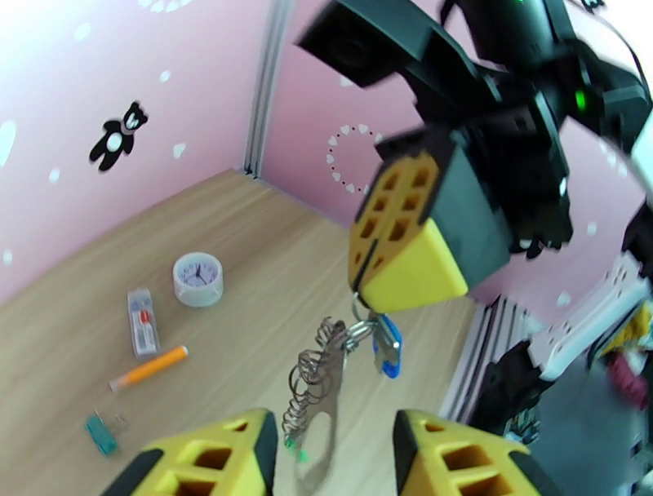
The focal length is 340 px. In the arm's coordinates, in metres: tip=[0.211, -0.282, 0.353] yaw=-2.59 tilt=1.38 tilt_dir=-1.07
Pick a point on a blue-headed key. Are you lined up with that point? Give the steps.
Blue-headed key: pixel (388, 347)
Spot straight below the gripper: below the image
Gap right in the image ~ 0.024 m
Gap up in the image ~ 0.044 m
Image right, in the arm's axes = (cos(yaw), sin(yaw)) = (cos(-2.59), sin(-2.59)) = (-0.852, -0.524)
Image up, in the arm's axes = (-sin(yaw), cos(yaw)) = (0.524, -0.852)
Move = gap right * image right + gap up * image up = 0.024 * (-0.852, -0.524) + 0.044 * (0.524, -0.852) = (0.003, -0.050) m
Goal = tip + move = (0.211, -0.282) + (0.003, -0.050) = (0.214, -0.332) m
Distance to move = sqrt(0.003**2 + (-0.050)**2) = 0.050 m
Lined up (within 0.02 m)? 0.050 >= 0.02, so no
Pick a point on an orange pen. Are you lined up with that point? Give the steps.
Orange pen: pixel (152, 366)
Spot straight below the gripper: below the image
Gap right in the image ~ -0.186 m
Gap up in the image ~ 0.180 m
Image right, in the arm's axes = (cos(yaw), sin(yaw)) = (cos(-2.59), sin(-2.59)) = (-0.852, -0.524)
Image up, in the arm's axes = (-sin(yaw), cos(yaw)) = (0.524, -0.852)
Move = gap right * image right + gap up * image up = -0.186 * (-0.852, -0.524) + 0.180 * (0.524, -0.852) = (0.253, -0.056) m
Goal = tip + move = (0.211, -0.282) + (0.253, -0.056) = (0.464, -0.338) m
Distance to move = sqrt(0.253**2 + (-0.056)**2) = 0.259 m
Lined up (within 0.02 m)? 0.259 >= 0.02, so no
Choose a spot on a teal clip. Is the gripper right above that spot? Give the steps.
Teal clip: pixel (100, 434)
Spot straight below the gripper: below the image
Gap right in the image ~ -0.232 m
Gap up in the image ~ 0.056 m
Image right, in the arm's axes = (cos(yaw), sin(yaw)) = (cos(-2.59), sin(-2.59)) = (-0.852, -0.524)
Image up, in the arm's axes = (-sin(yaw), cos(yaw)) = (0.524, -0.852)
Move = gap right * image right + gap up * image up = -0.232 * (-0.852, -0.524) + 0.056 * (0.524, -0.852) = (0.227, 0.074) m
Goal = tip + move = (0.211, -0.282) + (0.227, 0.074) = (0.438, -0.208) m
Distance to move = sqrt(0.227**2 + 0.074**2) = 0.239 m
Lined up (within 0.02 m)? 0.239 >= 0.02, so no
